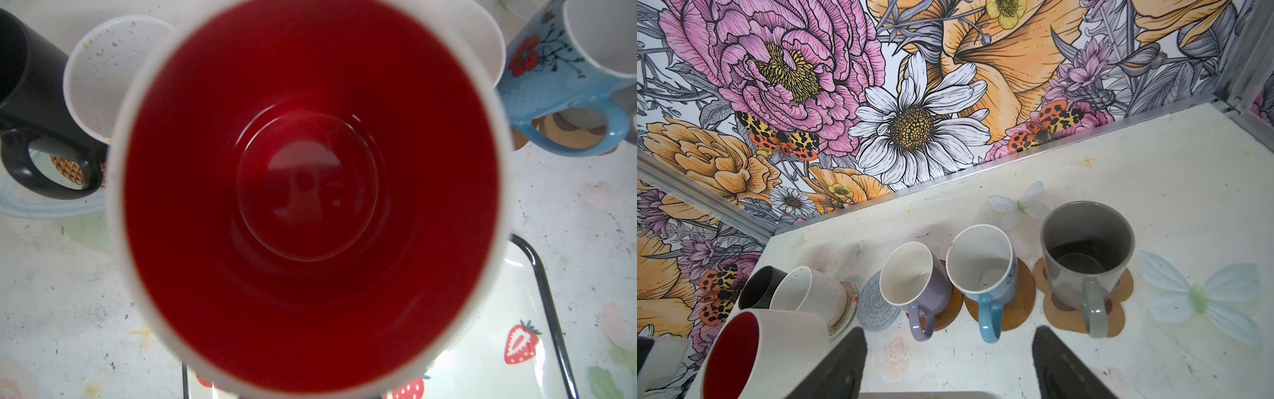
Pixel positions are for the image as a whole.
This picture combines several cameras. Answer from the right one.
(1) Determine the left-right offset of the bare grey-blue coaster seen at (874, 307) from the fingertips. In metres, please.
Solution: Left by 0.134 m
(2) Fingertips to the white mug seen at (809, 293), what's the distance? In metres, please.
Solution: 0.363 m
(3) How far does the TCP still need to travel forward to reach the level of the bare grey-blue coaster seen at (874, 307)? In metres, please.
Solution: 0.237 m
